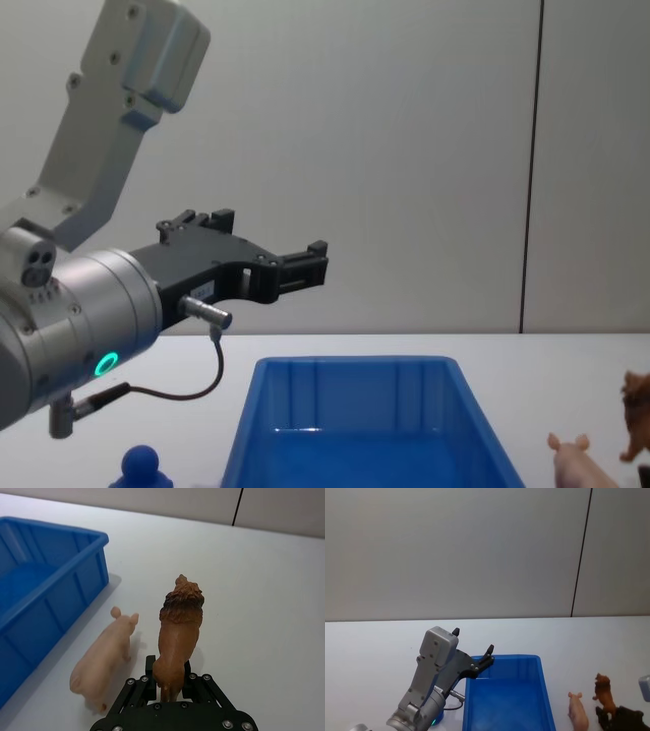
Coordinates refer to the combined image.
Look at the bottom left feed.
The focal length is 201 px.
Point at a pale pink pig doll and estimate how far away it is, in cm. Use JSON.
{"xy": [103, 660], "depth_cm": 15.6}
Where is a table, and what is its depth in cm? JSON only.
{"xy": [263, 589], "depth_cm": 29.5}
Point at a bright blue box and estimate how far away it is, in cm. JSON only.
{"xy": [51, 604], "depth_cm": 19.5}
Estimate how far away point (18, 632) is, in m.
0.167
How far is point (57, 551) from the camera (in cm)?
29.8
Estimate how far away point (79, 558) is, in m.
0.219
